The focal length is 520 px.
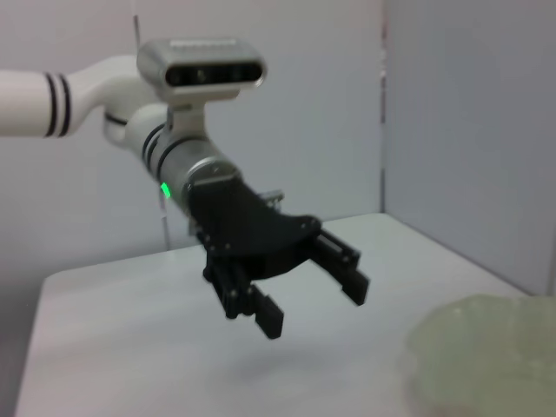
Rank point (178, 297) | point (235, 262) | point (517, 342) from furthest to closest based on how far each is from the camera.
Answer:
point (178, 297)
point (517, 342)
point (235, 262)

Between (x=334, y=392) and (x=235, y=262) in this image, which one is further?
(x=334, y=392)

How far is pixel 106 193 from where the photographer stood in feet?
2.74

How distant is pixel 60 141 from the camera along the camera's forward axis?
2.595ft

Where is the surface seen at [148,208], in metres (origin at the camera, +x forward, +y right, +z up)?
(0.865, -0.223, 0.003)

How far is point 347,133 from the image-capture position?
939mm

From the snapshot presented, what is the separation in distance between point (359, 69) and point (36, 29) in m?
0.50

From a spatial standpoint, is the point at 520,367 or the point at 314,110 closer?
the point at 520,367

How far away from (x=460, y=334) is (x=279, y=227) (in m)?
0.25

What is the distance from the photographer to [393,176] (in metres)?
0.95

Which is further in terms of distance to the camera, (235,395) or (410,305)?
(410,305)

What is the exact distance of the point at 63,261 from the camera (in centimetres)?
84.6

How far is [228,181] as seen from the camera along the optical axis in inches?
16.52

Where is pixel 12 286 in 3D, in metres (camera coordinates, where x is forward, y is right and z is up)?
(0.832, -0.425, -0.119)

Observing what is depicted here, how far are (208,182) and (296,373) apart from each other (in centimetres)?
24.3

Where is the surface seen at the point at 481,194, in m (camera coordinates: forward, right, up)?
(0.732, 0.273, 0.022)

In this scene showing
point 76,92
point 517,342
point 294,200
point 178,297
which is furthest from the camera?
point 294,200

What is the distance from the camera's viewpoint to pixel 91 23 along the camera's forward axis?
75.5cm

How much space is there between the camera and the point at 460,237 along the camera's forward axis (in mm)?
792

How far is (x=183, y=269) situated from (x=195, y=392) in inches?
11.89

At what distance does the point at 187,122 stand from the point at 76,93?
11.6cm

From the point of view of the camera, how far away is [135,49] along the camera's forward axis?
2.573 ft

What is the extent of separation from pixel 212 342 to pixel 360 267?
0.27 m
